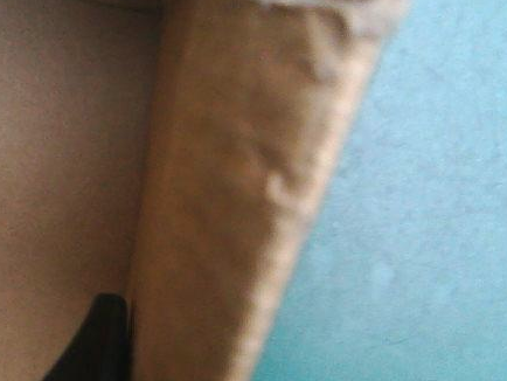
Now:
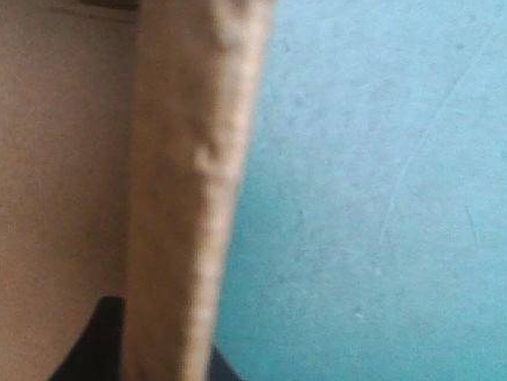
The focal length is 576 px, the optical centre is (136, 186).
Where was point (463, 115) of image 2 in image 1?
out of view
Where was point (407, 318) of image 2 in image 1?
out of view
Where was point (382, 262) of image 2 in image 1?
out of view
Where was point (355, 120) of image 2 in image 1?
out of view
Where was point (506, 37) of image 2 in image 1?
out of view
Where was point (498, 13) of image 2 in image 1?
out of view
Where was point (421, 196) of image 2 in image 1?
out of view
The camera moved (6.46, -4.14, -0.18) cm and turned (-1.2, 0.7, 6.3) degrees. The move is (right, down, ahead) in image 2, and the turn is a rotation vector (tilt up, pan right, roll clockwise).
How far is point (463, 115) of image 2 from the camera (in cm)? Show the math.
Same point in image 1: out of view, so can't triangulate
Depth ≈ 18.5 cm
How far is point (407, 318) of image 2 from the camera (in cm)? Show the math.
Same point in image 1: out of view, so can't triangulate
Depth ≈ 19.7 cm
